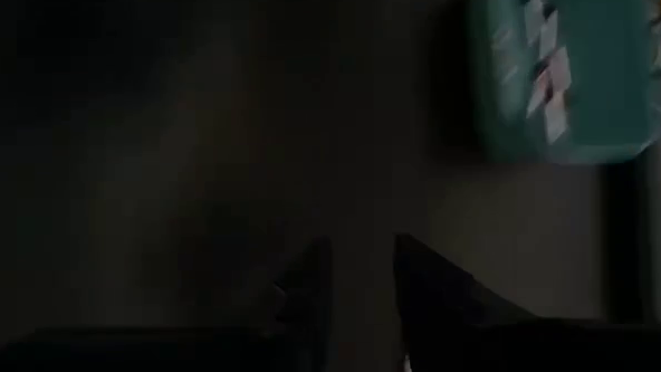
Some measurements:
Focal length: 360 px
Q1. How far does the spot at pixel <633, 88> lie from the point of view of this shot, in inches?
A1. 9.8 inches

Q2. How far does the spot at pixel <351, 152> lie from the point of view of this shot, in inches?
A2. 9.9 inches

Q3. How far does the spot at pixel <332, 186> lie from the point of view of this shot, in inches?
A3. 9.7 inches

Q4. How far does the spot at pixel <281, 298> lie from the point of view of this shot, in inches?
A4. 2.7 inches

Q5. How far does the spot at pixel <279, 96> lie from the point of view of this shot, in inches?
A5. 9.4 inches

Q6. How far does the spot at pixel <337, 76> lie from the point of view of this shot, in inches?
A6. 9.9 inches

